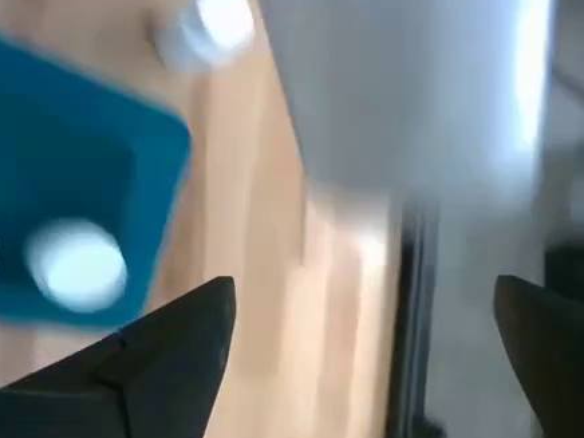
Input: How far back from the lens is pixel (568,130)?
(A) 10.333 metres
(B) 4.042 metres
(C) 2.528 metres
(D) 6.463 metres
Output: (C)
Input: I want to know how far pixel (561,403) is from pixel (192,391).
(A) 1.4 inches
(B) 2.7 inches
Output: (B)
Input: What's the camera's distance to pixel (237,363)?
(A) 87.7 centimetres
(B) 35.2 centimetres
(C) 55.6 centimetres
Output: (B)
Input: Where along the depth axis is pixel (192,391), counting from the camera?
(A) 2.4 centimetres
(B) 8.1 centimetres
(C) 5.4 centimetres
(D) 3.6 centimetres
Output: (B)
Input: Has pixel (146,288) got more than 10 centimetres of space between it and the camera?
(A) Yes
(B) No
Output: (A)
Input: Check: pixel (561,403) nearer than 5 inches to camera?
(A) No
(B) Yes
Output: (B)
